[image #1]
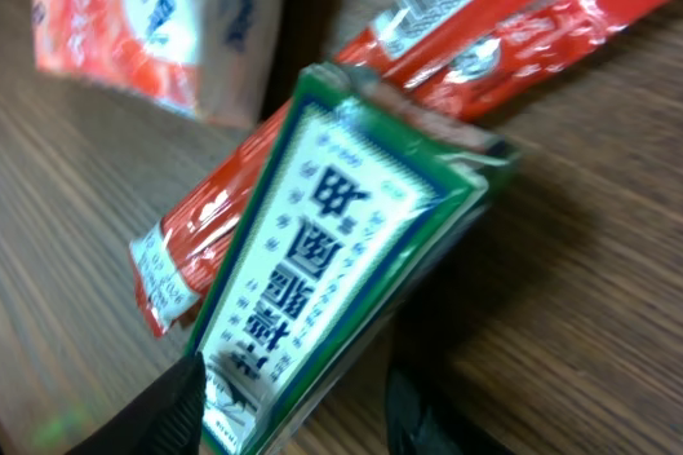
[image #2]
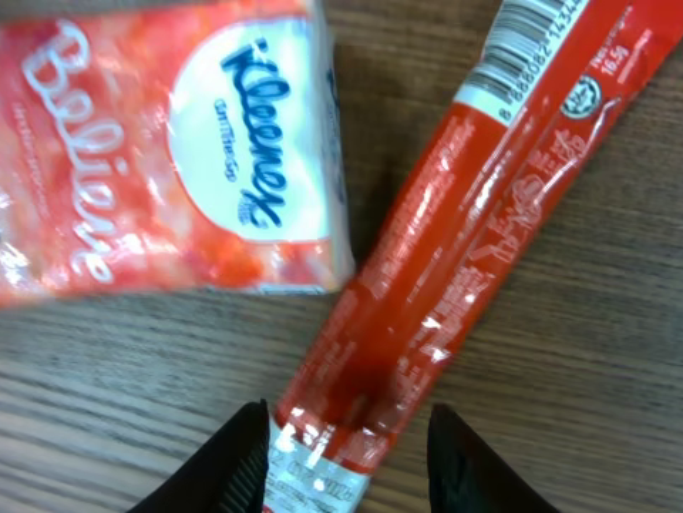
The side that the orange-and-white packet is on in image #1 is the left.
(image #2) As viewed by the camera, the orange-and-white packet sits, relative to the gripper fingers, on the right.
